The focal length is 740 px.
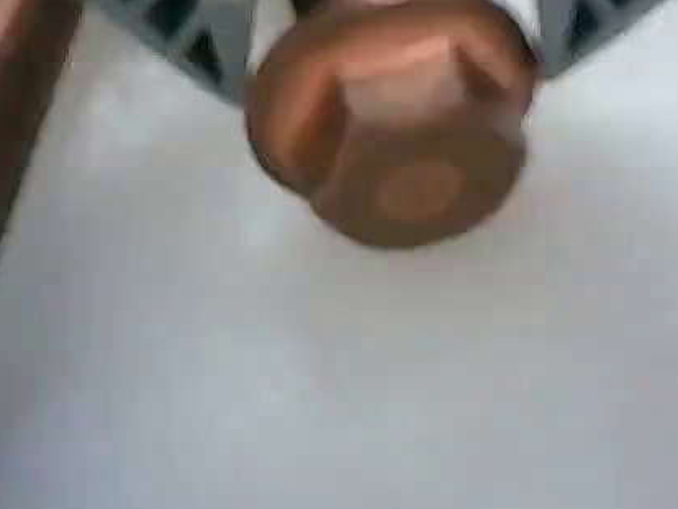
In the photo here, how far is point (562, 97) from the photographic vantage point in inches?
4.91

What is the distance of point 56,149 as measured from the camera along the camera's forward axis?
0.126m

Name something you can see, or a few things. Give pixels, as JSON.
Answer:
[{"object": "copper bolt", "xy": [390, 128]}]

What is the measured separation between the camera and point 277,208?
0.433 ft

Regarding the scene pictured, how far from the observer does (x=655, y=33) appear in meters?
0.121

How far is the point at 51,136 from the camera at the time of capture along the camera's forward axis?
12.4 cm

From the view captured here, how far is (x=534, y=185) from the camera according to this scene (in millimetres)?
132

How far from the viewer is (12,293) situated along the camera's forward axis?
139mm
